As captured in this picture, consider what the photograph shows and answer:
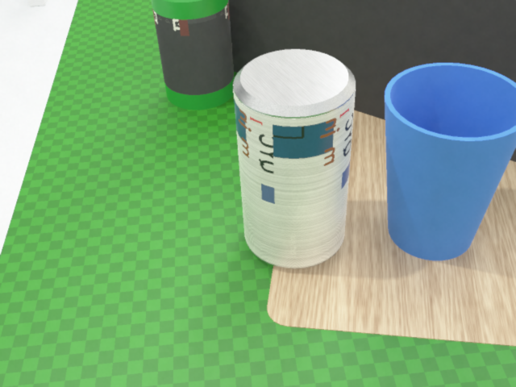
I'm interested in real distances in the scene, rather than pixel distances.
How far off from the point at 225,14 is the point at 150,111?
106 millimetres

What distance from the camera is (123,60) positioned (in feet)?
1.966

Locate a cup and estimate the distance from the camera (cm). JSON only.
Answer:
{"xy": [443, 167], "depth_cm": 33.0}

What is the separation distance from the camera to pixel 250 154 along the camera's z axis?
339mm

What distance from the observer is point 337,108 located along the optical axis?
0.315 metres

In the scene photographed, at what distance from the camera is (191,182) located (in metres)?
0.458

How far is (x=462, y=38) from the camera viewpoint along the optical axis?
0.428 metres

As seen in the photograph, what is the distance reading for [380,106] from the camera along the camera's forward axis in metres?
0.502

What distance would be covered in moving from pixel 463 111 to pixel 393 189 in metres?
0.067

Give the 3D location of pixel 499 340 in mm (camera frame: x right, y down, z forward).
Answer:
(135, 82, 344)

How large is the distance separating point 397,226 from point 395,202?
0.062 ft

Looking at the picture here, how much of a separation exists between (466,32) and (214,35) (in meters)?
0.190

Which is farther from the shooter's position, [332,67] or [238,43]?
[238,43]

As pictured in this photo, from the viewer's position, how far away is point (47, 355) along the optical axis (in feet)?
1.148

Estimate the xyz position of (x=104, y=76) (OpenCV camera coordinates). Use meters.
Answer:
(-0.144, -0.109, 0.578)

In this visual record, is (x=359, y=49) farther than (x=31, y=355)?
Yes

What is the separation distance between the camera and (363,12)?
1.512 feet

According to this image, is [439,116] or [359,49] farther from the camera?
[359,49]
